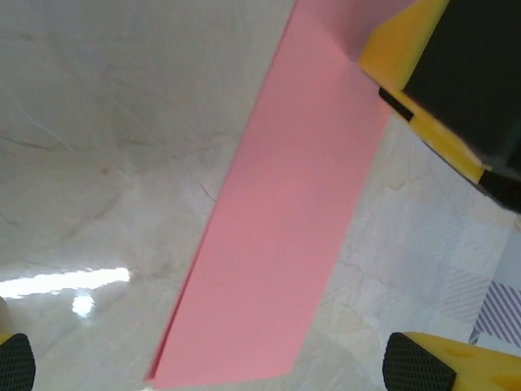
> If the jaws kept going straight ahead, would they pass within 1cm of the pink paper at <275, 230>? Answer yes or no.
No.
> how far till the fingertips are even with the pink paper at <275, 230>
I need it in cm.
7.2
